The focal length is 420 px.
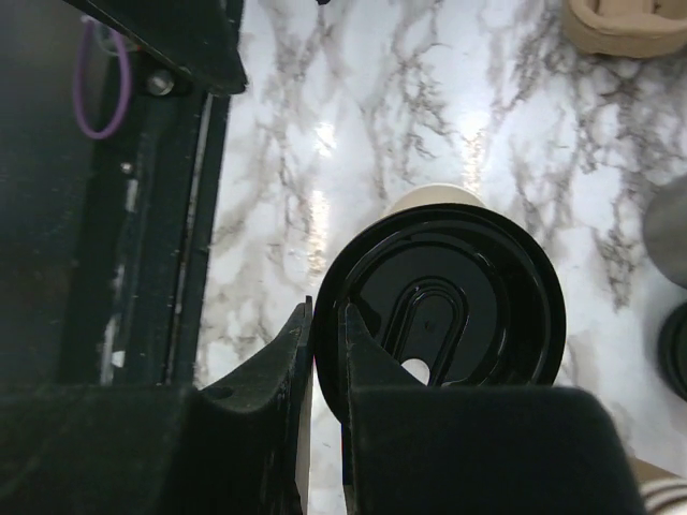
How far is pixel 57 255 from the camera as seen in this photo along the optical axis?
0.464 meters

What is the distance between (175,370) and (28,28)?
47.1 centimetres

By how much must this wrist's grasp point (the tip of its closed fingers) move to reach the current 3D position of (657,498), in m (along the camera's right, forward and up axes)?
(0.184, 0.090, -0.117)

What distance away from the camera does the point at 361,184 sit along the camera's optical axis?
16.13 inches

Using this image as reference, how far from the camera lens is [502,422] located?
3.2 cm

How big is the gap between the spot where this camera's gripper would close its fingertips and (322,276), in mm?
256

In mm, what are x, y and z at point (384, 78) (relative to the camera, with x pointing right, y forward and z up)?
(38, 421, 181)

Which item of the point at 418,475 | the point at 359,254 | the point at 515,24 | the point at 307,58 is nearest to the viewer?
the point at 418,475

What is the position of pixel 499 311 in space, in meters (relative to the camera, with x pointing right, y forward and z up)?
(0.061, 0.166, -0.021)

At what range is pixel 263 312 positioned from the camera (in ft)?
1.347

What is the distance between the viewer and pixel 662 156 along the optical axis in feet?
1.180

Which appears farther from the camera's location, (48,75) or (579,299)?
(48,75)

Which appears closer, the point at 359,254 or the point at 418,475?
the point at 418,475

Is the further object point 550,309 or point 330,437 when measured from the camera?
point 330,437

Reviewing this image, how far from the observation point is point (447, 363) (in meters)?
0.165

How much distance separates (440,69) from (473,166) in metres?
0.106

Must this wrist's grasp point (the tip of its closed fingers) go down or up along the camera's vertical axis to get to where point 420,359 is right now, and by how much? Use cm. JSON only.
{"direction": "down", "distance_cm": 2.0}

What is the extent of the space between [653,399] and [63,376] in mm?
555

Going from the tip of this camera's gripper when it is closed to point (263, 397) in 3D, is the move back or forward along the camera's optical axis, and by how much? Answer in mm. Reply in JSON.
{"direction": "back", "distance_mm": 76}

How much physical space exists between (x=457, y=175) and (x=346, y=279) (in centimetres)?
28.0

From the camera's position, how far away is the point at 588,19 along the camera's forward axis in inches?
12.72

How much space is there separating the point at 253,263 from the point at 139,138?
201 millimetres

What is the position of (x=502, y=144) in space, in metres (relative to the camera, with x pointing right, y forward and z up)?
(0.145, 0.388, 0.107)

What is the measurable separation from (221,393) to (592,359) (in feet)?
1.181

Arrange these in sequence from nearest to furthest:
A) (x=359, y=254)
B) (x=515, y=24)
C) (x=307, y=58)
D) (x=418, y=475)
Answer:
1. (x=418, y=475)
2. (x=359, y=254)
3. (x=515, y=24)
4. (x=307, y=58)

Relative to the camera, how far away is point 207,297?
0.424m

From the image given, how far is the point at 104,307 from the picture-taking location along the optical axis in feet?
1.453
